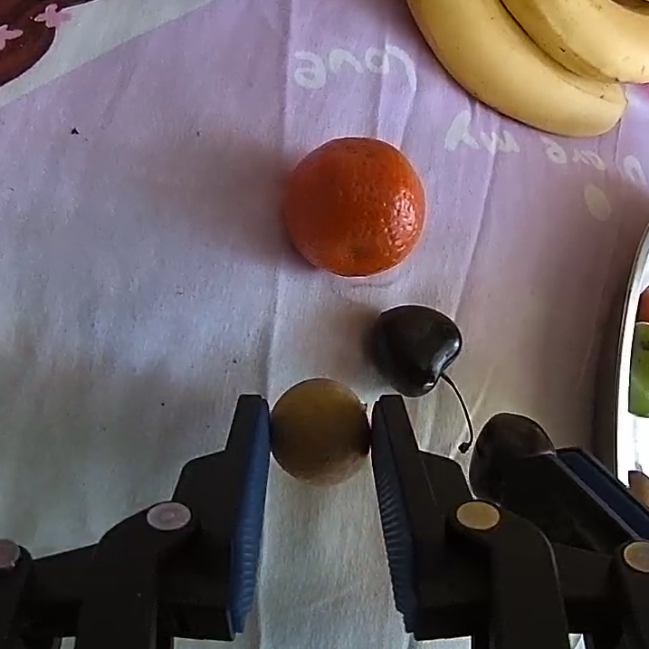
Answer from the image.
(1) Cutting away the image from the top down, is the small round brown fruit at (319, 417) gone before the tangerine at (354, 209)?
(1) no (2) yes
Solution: 1
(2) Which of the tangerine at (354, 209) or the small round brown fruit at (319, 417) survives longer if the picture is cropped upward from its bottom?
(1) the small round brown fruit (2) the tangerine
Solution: 2
